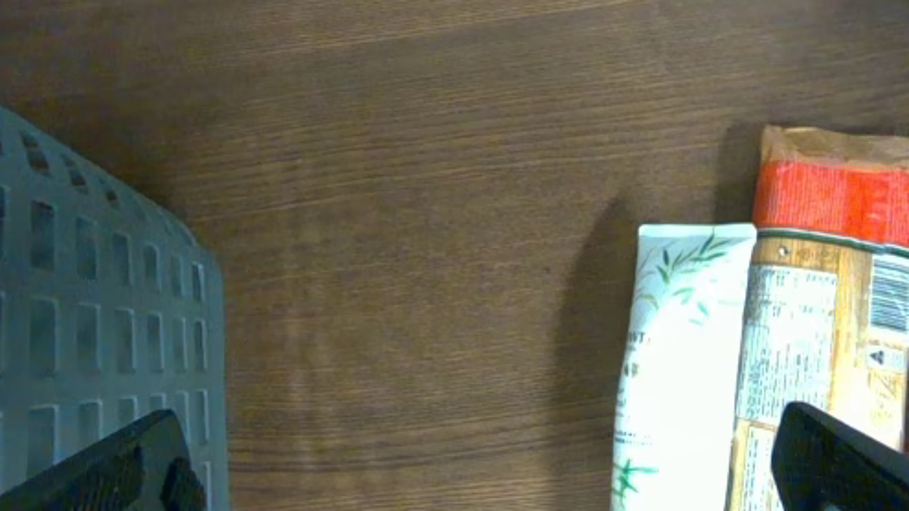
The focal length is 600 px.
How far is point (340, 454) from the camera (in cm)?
34.9
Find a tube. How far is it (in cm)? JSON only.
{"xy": [676, 392], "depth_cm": 29.6}
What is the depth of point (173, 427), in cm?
9.5
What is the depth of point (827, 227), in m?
0.311
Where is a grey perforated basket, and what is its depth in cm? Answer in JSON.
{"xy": [61, 337], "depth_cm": 21.2}
